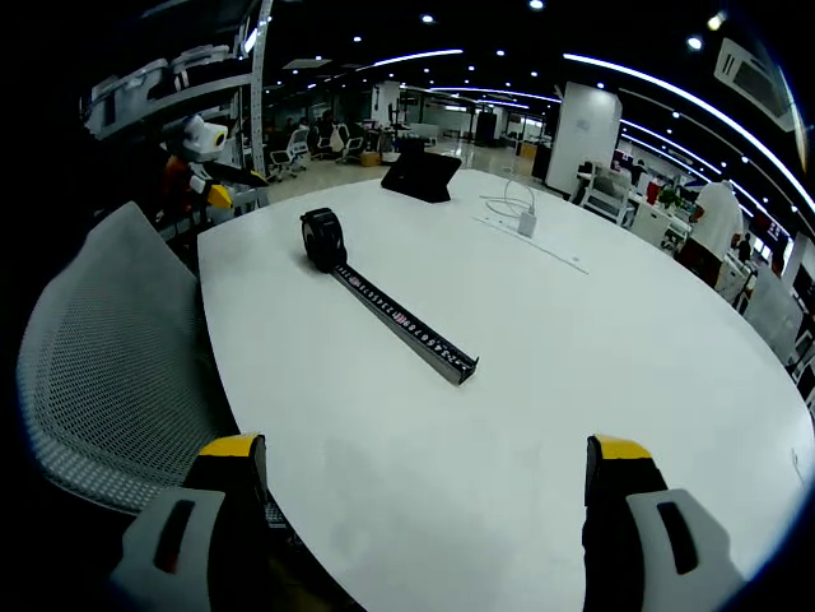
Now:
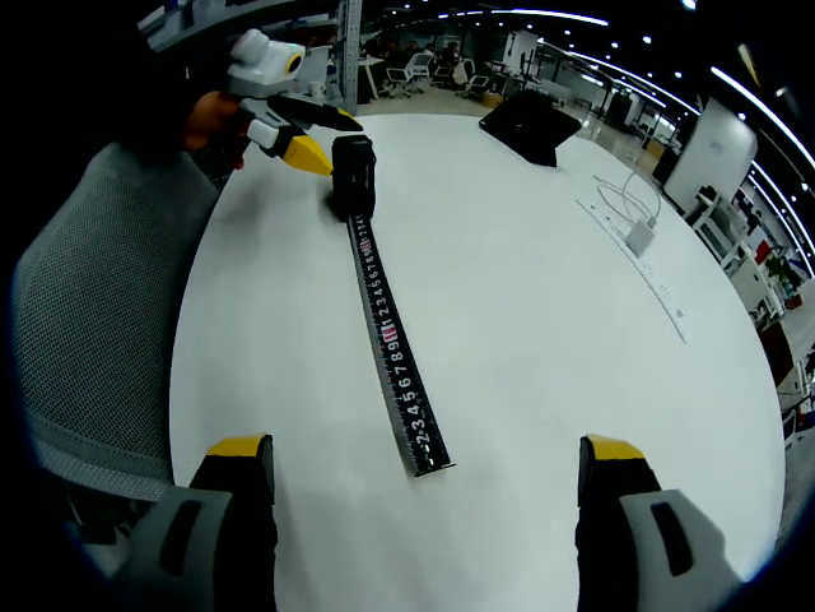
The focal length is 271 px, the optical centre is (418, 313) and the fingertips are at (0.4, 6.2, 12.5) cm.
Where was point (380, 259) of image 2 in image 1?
[369, 285]
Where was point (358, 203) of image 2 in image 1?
[333, 258]
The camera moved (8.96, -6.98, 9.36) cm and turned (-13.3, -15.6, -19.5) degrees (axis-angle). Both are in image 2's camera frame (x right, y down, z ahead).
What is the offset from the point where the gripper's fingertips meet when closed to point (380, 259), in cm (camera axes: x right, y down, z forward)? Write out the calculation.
Same point in image 1: (369, 285)
Lens distortion: small
Corrected for the turn = (369, 285) rotated by (13.3, 15.6, 19.5) degrees = (466, 217)
Shift in x = 466 − 380 = 86 px
Pixels from centre = 466 − 418 = 48 px
Depth = (focal length × move right − pixels from centre × move ahead) / shift = (271 × 8.96 − 48 × 9.36) / 86 = (2428.16 − 449.28) / 86 = 1978.88 / 86 = 23.0 cm
Right of the camera = (x − centre x) × depth / focal length = (380 − 418) × 23.0 / 271 = -3.2 cm
Down from the camera = (y − centre y) × depth / focal length = (259 − 313) × 23.0 / 271 = -4.6 cm
From the fingertips = (right, down, depth) − fingertips = (-3.2, -4.6, 23.0) − (0.4, 6.2, 12.5) = (-3.6, -10.8, 10.5) cm
Between the fingers? no
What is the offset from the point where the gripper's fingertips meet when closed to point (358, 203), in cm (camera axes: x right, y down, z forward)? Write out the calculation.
Same point in image 1: (333, 258)
Lens distortion: small
Corrected for the turn = (333, 258) rotated by (13.3, 15.6, 19.5) degrees = (440, 178)
Shift in x = 440 − 358 = 82 px
Pixels from centre = 440 − 418 = 22 px
Depth = (focal length × move right − pixels from centre × move ahead) / shift = (271 × 8.96 − 22 × 9.36) / 82 = (2428.16 − 205.92) / 82 = 2222.24 / 82 = 27.1 cm
Right of the camera ≈ -6.4 cm
Down from the camera ≈ -11.8 cm
From the fingertips = (right, down, depth) − fingertips = (-6.4, -11.8, 27.1) − (0.4, 6.2, 12.5) = (-6.8, -18.0, 14.6) cm
Between the fingers? no
